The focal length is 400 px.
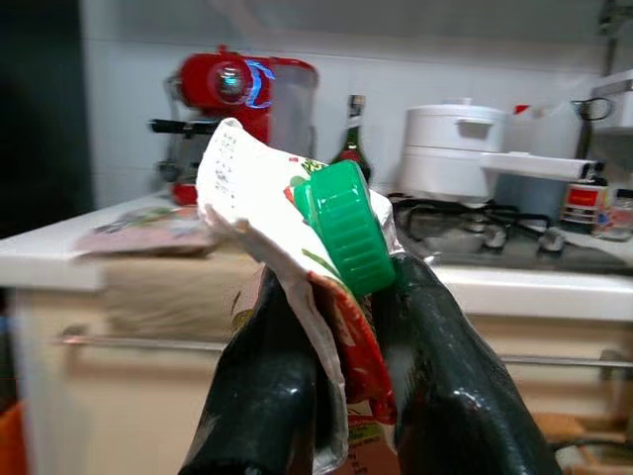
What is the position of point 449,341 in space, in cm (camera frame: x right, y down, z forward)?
(2.0, 1.6, 6.0)

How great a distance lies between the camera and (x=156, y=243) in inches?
16.54

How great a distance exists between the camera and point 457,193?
73.8 centimetres

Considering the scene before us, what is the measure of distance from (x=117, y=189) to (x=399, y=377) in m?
1.025

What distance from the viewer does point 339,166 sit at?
0.083 m

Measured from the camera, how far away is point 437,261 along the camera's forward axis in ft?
1.578

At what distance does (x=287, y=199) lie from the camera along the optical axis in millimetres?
76

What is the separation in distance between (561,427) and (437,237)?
0.267 m

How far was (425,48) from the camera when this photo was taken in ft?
2.897

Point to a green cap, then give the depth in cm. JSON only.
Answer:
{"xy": [347, 229], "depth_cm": 7.1}

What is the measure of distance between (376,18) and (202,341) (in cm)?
76.8

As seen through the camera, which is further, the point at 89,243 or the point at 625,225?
the point at 625,225

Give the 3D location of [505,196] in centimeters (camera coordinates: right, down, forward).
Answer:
(38.7, -7.6, 81.6)

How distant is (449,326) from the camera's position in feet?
0.204

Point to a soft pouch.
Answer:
(267, 213)

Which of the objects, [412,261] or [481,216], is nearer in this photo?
[412,261]

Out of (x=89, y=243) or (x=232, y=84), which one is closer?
(x=89, y=243)

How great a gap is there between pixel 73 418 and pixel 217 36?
0.768 meters

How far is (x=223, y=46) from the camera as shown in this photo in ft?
2.900
